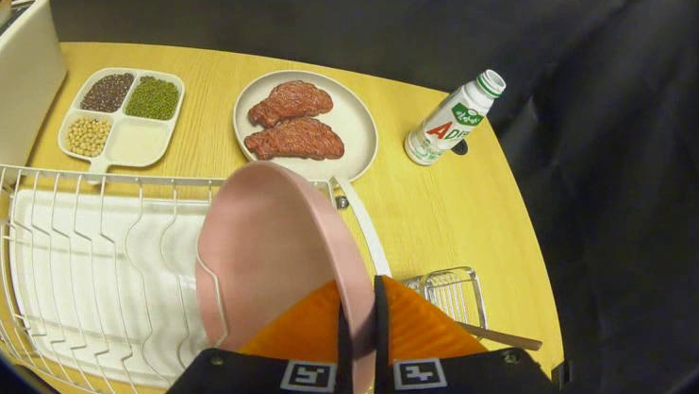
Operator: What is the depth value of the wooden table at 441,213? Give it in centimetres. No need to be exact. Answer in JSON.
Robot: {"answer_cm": 43}
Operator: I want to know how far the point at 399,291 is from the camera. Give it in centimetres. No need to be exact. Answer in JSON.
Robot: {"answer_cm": 13}
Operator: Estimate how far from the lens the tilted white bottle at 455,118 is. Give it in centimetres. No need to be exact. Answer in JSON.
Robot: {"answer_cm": 36}
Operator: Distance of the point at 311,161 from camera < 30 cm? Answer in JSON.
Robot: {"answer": false}
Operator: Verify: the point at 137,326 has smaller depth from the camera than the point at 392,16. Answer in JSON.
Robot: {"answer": true}
